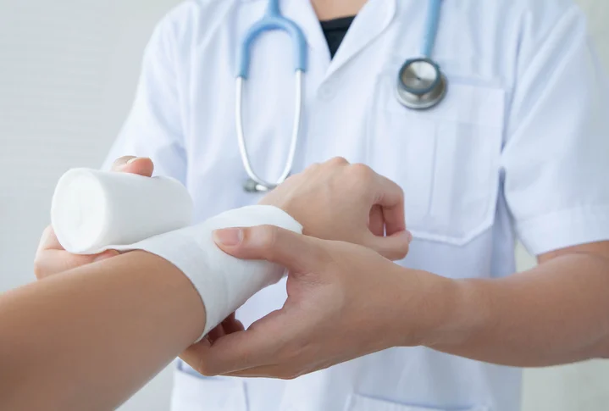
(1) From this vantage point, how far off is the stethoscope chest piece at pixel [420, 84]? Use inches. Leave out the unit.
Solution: 29.4
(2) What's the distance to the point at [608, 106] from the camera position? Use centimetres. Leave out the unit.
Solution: 73.5
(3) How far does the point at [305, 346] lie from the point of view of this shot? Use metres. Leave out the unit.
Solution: 0.544
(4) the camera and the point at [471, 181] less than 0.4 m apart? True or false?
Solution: False.
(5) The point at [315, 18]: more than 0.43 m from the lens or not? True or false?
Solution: True.
